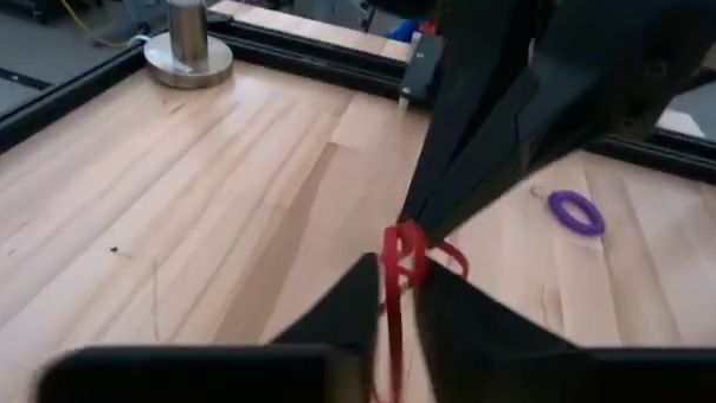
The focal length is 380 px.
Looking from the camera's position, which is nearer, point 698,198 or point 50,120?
point 50,120

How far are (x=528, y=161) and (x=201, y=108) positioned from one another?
0.390 metres

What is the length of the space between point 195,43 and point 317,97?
14.9 cm

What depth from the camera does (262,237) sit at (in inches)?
11.89

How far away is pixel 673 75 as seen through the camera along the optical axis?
0.089 metres

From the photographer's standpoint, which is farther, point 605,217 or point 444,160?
point 605,217

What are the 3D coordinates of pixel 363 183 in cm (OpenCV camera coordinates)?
(0.6, -1.7, 36.2)

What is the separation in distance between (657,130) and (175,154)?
0.558m

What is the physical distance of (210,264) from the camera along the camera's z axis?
10.96 inches

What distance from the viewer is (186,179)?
33.7cm

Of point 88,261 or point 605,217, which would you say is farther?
point 605,217

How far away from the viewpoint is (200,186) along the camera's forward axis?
0.333 m

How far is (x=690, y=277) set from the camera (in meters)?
0.329

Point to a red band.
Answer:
[401, 262]

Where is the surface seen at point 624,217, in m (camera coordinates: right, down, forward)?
(0.265, 0.016, 0.375)

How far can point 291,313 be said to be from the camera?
25.9 centimetres

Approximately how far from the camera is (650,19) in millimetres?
79

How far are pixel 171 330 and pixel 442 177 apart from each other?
0.215 metres
